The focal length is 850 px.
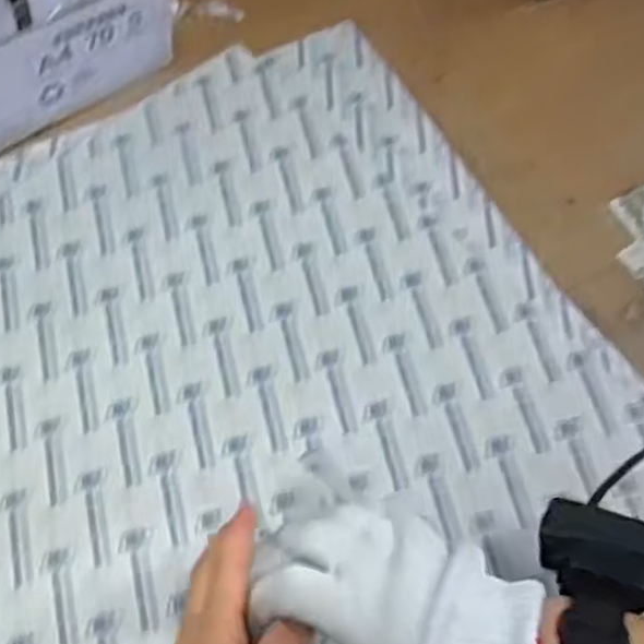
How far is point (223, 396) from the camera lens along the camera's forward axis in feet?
1.776

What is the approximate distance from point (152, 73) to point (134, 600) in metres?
0.395

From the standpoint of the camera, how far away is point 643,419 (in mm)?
552

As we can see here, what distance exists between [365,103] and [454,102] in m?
0.068

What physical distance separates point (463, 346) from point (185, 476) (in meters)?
0.199

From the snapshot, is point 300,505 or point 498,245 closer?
point 300,505

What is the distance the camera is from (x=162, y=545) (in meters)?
0.495

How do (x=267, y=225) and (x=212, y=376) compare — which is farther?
(x=267, y=225)

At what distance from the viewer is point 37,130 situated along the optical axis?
0.628m

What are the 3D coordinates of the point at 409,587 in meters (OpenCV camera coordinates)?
(0.039, 0.119, 0.386)

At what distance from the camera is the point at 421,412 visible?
21.42 inches

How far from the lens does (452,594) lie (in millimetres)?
385

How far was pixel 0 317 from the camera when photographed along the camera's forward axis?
0.557 metres

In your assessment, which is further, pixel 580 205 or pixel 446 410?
pixel 580 205

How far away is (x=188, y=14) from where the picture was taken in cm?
68.6

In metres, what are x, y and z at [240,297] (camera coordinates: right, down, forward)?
(-0.056, -0.017, 0.576)

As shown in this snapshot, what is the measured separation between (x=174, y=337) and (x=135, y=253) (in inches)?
2.76

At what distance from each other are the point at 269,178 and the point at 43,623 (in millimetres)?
334

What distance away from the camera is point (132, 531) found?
0.498 m

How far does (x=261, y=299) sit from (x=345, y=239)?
0.075m

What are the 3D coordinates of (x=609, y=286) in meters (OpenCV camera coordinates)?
(0.199, -0.025, 0.610)
